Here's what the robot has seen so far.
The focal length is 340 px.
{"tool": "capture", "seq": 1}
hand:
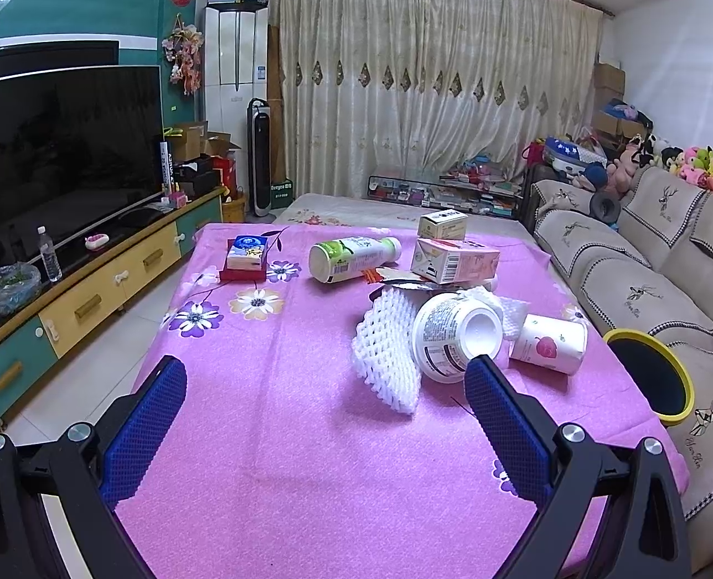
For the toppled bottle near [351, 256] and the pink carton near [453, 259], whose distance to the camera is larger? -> toppled bottle
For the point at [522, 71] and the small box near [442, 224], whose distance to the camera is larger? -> point at [522, 71]
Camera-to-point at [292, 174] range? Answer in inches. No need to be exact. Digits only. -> 115
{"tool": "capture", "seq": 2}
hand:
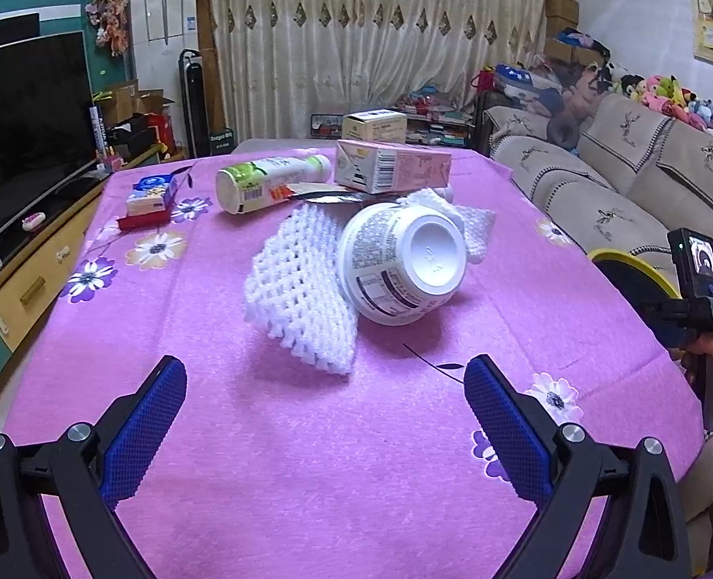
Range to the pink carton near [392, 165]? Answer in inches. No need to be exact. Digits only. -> 10
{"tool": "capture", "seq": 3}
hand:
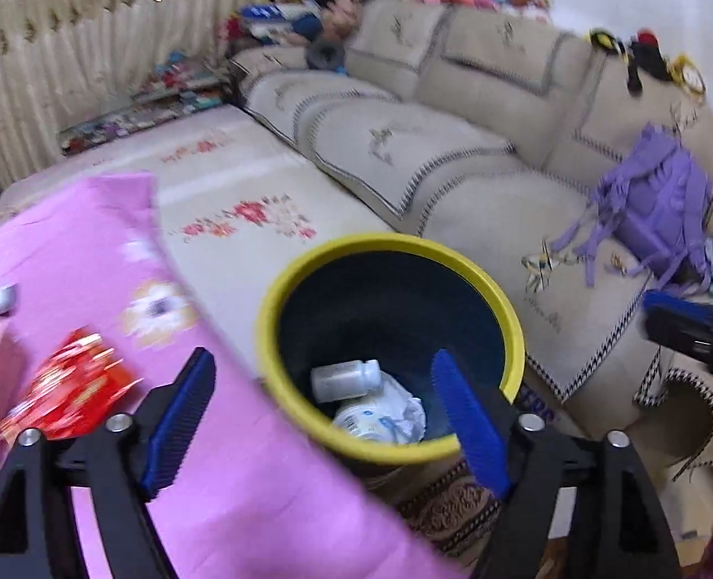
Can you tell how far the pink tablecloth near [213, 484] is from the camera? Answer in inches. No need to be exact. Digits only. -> 6
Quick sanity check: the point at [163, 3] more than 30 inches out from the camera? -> Yes
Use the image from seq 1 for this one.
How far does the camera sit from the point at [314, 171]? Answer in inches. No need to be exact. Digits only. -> 114
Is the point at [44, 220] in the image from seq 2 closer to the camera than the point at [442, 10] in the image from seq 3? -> Yes
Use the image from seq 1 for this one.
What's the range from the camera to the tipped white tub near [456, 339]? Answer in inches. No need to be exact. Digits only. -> 11
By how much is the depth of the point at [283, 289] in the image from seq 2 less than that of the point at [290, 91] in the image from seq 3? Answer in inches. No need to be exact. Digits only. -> 47
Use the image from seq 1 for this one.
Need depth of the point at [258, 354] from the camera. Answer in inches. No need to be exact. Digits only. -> 14
